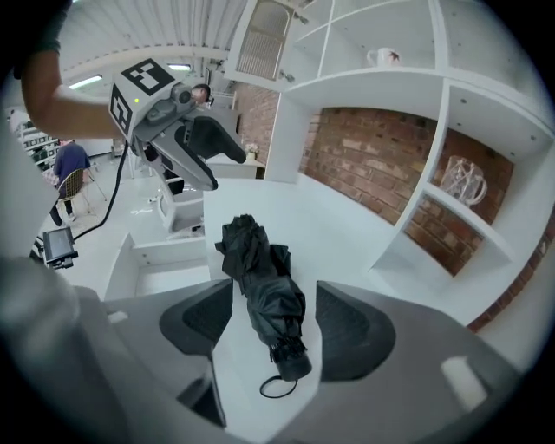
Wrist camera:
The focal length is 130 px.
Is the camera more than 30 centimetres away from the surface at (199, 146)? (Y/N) N
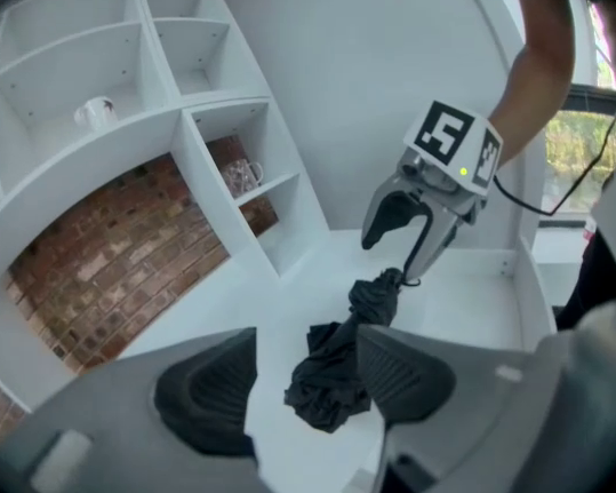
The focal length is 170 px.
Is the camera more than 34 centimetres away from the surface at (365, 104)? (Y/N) Y
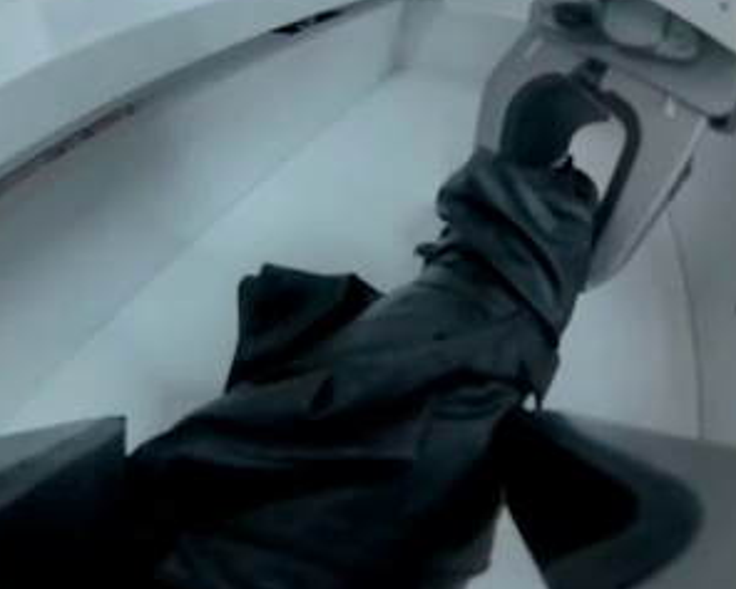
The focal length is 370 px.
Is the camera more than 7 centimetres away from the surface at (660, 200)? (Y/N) Y
